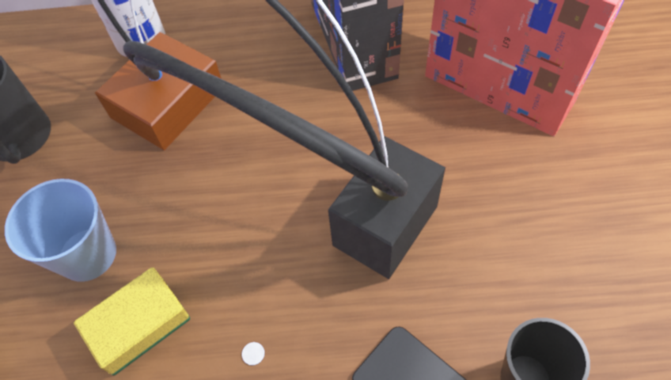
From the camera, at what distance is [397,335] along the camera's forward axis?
1.880 feet

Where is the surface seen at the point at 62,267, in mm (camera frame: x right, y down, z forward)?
(-257, 73, 570)

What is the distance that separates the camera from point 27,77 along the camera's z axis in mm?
767

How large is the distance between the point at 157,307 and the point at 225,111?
259mm

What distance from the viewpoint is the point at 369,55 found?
685mm

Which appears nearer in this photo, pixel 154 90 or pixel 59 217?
pixel 59 217

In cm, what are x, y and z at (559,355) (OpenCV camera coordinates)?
(19.5, 14.4, 52.6)

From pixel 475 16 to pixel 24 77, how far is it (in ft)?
1.839

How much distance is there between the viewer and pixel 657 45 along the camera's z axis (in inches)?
29.30

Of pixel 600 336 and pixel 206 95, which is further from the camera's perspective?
pixel 206 95

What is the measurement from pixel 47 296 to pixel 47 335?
0.041 m

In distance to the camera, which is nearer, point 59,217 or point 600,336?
point 600,336

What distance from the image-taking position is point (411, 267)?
0.615 meters

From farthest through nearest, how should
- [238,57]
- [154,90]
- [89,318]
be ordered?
1. [238,57]
2. [154,90]
3. [89,318]

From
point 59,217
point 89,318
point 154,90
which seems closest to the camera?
point 89,318

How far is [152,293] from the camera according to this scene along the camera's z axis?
1.901 feet

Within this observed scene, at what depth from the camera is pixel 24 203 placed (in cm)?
58.3

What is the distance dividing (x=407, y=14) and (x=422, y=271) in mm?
359

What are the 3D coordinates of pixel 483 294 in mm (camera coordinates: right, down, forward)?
(146, 103, 598)

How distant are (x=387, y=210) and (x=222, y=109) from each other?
27.8 centimetres

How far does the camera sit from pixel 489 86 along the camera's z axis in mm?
684

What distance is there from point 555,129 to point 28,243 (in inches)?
22.20

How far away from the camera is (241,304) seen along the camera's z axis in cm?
60.4
